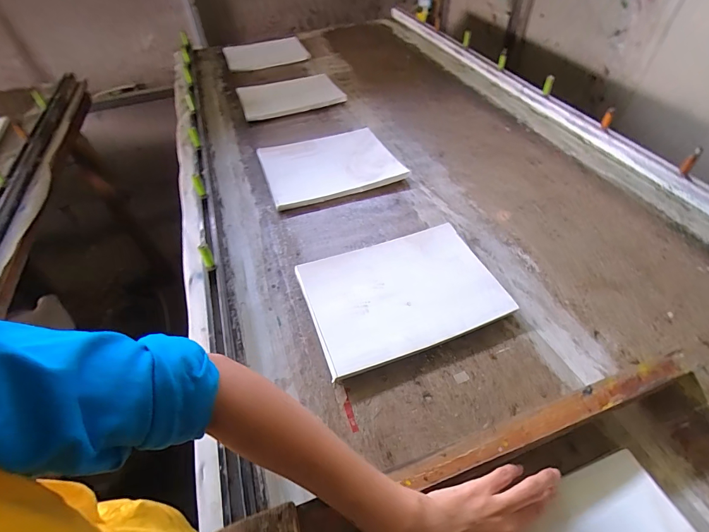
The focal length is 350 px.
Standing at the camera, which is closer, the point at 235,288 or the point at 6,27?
the point at 235,288

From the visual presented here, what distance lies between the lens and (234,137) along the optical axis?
866mm

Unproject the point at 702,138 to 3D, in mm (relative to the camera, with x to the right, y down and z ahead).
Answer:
(930, -341, 945)

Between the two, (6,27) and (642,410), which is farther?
(6,27)

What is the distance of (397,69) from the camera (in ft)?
3.556

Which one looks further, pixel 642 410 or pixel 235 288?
pixel 235 288

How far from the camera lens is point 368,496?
0.280 metres

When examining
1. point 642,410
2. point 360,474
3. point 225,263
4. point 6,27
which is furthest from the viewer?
point 6,27

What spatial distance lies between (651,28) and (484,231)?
0.980m

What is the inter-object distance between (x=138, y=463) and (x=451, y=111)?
3.391ft

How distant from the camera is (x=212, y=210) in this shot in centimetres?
64.7

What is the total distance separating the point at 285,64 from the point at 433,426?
3.958 feet

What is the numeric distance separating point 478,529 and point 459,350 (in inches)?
8.34

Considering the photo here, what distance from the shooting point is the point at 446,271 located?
53.5 centimetres

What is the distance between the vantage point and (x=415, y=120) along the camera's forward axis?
0.878 m

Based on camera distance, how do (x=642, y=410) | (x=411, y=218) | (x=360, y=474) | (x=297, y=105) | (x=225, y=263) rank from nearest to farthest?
(x=360, y=474) < (x=642, y=410) < (x=225, y=263) < (x=411, y=218) < (x=297, y=105)

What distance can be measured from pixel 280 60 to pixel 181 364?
3.990 ft

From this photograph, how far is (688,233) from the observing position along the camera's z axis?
0.609 meters

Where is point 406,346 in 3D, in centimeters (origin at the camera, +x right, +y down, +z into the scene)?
(6.6, 10.3, 45.1)

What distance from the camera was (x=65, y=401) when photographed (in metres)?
0.190

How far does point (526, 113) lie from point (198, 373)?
38.35 inches

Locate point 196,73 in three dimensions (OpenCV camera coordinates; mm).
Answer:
(-497, -604, 1113)

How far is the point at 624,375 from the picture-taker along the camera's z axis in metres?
0.388
